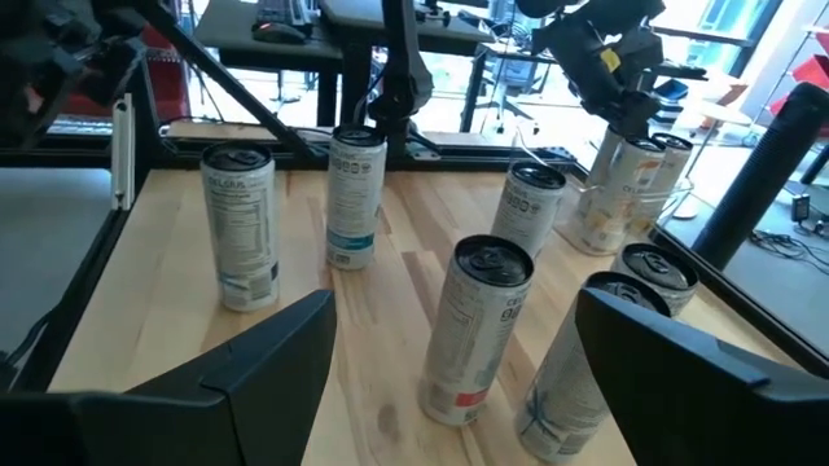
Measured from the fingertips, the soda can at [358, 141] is 32.8 cm away.
